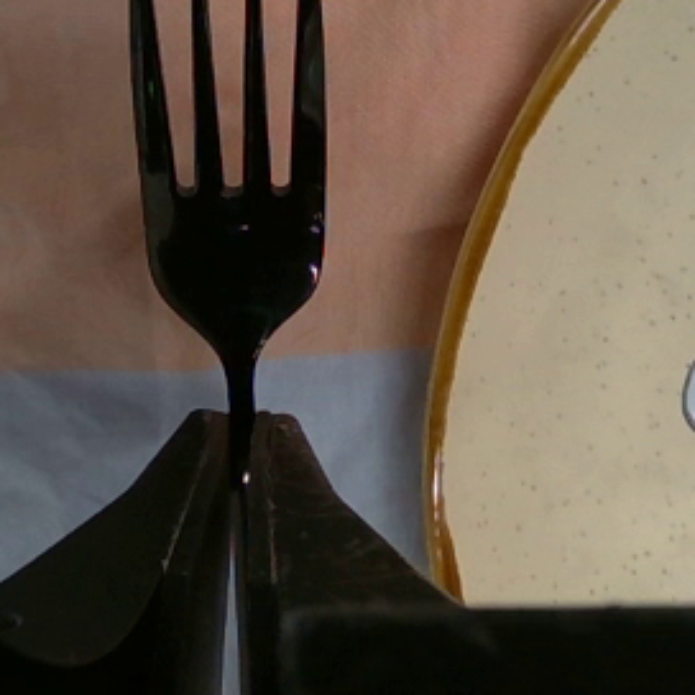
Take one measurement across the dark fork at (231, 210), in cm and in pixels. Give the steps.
Actual size ≈ 2.3 cm
Endpoints: (143, 213), (322, 207)
Apparent size = √((322 − 143)² + (213 − 207)²) = 179 px
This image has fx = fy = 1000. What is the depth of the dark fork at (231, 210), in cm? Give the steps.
Depth = focal length × actual size ÷ apparent size = 1000 × 2.3 ÷ 179 = 12.8 cm
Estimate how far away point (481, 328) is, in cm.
16.0
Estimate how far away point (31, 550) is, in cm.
18.4
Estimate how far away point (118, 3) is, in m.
0.153
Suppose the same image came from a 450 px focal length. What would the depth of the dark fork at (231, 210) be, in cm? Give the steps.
Depth = focal length × actual size ÷ apparent size = 450 × 2.3 ÷ 179 = 5.8 cm
